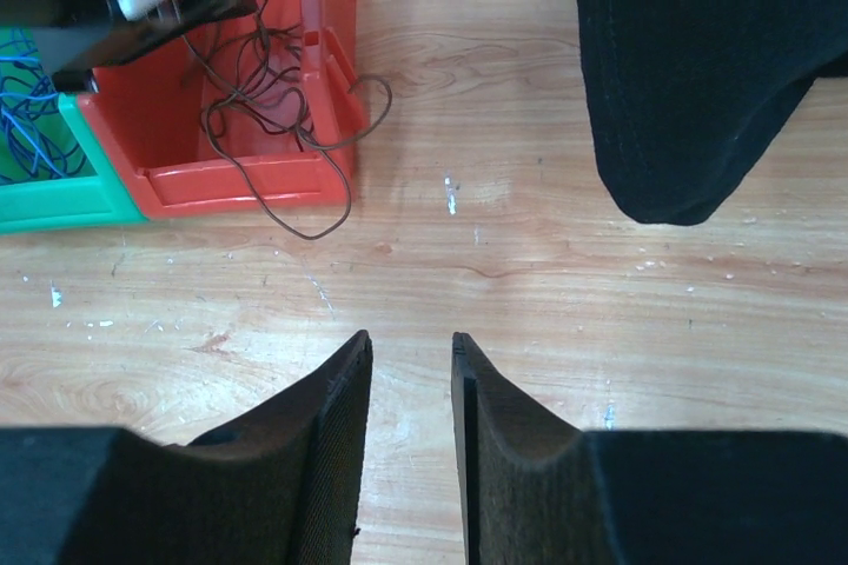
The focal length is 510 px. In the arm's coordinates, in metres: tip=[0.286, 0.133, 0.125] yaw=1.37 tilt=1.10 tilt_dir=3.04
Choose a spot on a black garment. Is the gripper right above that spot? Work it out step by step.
Black garment: pixel (703, 70)
Where the gripper would land: (464, 367)
Offset right in the picture: about 0.071 m
Offset up in the picture: about 0.051 m
Picture right, in the arm's axes = (cos(yaw), sin(yaw)) = (cos(1.37), sin(1.37)) = (0.199, 0.980)
Picture up, in the arm's axes = (-sin(yaw), cos(yaw)) = (-0.980, 0.199)
Move = offset right * picture right + offset up * picture up = 0.071 * (0.199, 0.980) + 0.051 * (-0.980, 0.199) = (-0.036, 0.080) m
New position = tip + move = (0.286, 0.133) + (-0.036, 0.080) = (0.250, 0.213) m
Length of the move = sqrt((-0.036)^2 + 0.080^2) = 0.088 m
Lined up (within 0.02 m)? 0.088 >= 0.02, so no
